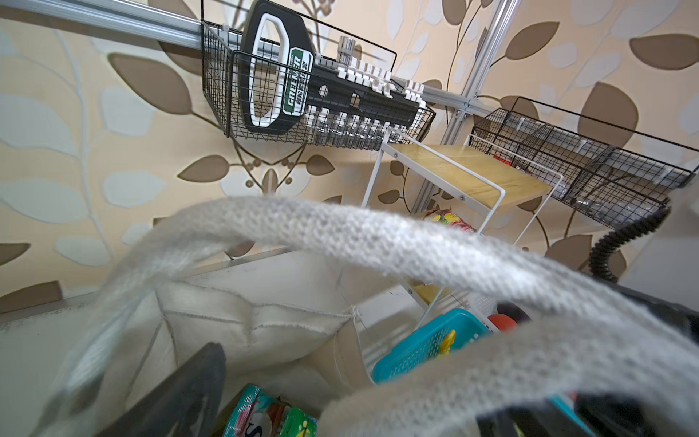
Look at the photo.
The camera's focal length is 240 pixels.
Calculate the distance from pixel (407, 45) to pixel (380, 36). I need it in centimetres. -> 9 centimetres
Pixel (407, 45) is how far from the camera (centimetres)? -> 56 centimetres
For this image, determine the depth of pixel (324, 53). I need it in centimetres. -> 47 centimetres
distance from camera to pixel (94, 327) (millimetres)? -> 82 millimetres
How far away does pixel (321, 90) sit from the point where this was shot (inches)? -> 13 inches
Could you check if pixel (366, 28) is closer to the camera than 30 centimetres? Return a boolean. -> false
